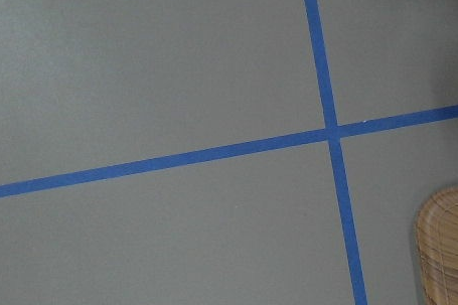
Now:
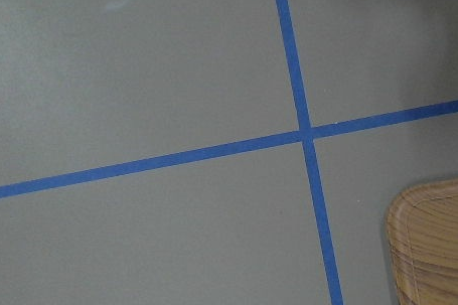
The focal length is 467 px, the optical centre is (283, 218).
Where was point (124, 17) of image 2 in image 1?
[141, 6]
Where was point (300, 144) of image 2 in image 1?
[326, 143]
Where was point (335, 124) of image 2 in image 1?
[363, 122]
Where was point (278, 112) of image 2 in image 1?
[303, 108]
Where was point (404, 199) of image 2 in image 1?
[435, 203]
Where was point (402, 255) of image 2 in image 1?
[432, 261]
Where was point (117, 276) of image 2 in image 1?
[133, 278]
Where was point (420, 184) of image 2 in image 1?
[451, 187]
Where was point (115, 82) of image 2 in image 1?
[131, 74]
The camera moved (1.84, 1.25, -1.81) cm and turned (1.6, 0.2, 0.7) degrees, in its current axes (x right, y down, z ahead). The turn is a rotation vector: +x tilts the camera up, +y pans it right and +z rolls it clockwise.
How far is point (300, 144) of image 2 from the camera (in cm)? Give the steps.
Match in image 1: (326, 143)
Lens distortion: small
With the camera's turn undone = (326, 143) rotated by (-1.6, -0.2, -0.7) degrees = (323, 156)
Shift in x = 323 − 300 = 23 px
Pixels from centre = 323 − 283 = 40 px
Depth = (focal length × move right − pixels from centre × move ahead) / shift = (467 × 1.84 − 40 × (-1.81)) / 23 = (859.28 − (-72.4)) / 23 = 931.68 / 23 = 40.5 cm
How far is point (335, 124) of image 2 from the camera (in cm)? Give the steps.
Match in image 1: (363, 122)
Lens distortion: small
With the camera's turn undone = (363, 122) rotated by (-1.6, -0.2, -0.7) degrees = (360, 135)
Shift in x = 360 − 335 = 25 px
Pixels from centre = 360 − 283 = 77 px
Depth = (focal length × move right − pixels from centre × move ahead) / shift = (467 × 1.84 − 77 × (-1.81)) / 25 = (859.28 − (-139.37)) / 25 = 998.65 / 25 = 39.9 cm
